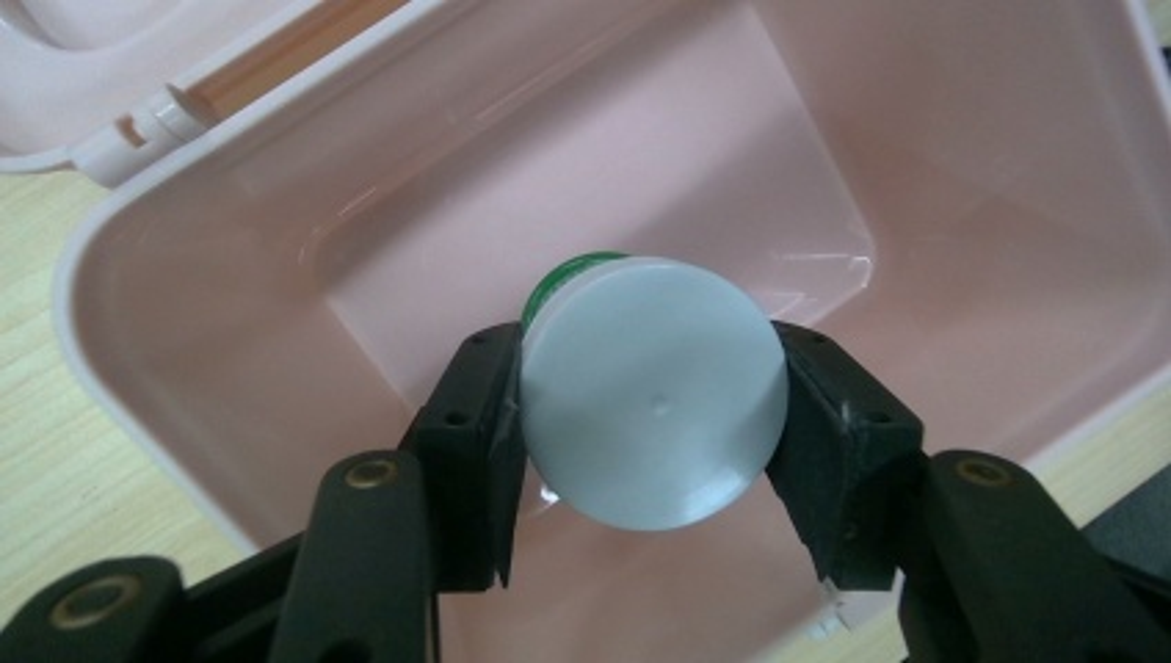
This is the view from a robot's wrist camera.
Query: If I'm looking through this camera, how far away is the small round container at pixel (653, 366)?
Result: 8.7 cm
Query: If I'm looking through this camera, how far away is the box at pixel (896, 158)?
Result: 21.9 cm
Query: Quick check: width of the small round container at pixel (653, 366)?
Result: 3.9 cm
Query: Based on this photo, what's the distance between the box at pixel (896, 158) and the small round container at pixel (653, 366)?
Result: 18.2 cm
